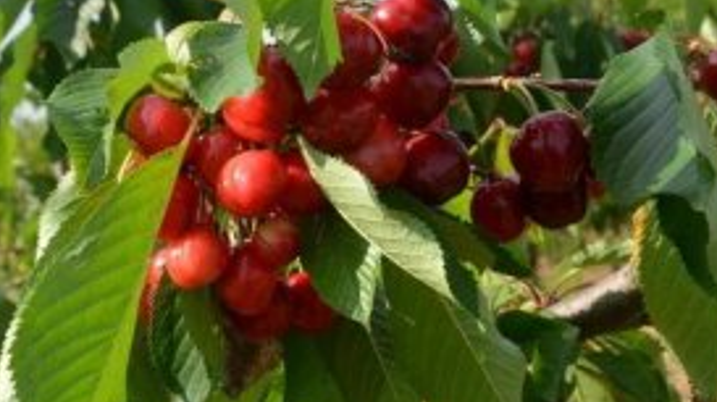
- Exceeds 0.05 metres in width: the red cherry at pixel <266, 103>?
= no
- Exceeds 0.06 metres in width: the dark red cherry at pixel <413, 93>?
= no
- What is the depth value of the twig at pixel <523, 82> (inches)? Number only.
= 23.4
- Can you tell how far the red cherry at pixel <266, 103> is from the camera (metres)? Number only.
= 0.526
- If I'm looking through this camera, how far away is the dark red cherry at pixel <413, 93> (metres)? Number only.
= 0.555
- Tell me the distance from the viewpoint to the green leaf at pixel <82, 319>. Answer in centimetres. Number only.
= 51.4
